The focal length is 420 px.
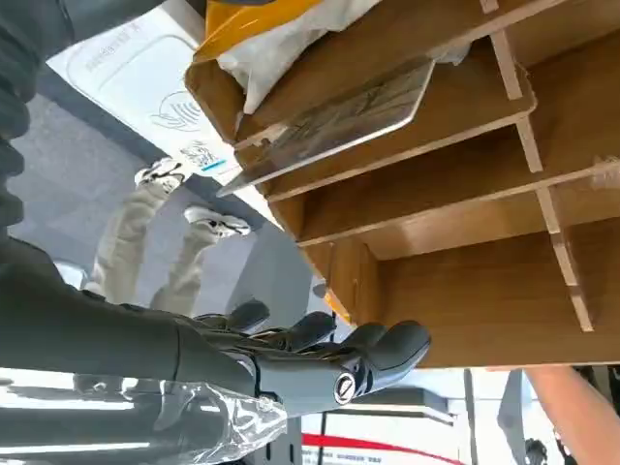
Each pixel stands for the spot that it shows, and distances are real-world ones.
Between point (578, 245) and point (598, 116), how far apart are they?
7.5 cm

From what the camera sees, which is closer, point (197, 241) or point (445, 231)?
point (445, 231)

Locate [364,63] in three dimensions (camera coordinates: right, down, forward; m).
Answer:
(0.018, -0.055, 0.137)

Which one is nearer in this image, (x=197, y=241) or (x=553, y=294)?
(x=553, y=294)

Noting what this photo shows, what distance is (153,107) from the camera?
224 mm

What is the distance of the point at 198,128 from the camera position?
9.28 inches

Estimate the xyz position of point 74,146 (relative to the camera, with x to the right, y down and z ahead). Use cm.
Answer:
(-87.5, -31.8, 152.9)

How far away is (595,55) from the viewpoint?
14.4 centimetres

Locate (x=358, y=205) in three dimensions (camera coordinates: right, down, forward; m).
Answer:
(0.021, -0.011, 0.179)

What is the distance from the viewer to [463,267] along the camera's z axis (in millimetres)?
213

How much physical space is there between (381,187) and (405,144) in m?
0.038

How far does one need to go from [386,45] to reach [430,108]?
2.6 centimetres

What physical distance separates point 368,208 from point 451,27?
7.5 centimetres

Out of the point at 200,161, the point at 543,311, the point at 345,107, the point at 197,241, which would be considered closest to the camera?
the point at 345,107

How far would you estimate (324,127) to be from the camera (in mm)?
120

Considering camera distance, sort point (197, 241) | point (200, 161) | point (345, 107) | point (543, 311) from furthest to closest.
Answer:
1. point (197, 241)
2. point (200, 161)
3. point (543, 311)
4. point (345, 107)

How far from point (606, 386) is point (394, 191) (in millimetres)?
1957

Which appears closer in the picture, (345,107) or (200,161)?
(345,107)

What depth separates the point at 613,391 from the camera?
5.329 ft

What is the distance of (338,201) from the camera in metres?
0.189

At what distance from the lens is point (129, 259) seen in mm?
1432

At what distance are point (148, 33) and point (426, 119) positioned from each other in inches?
5.09

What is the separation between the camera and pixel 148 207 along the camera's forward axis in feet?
5.199
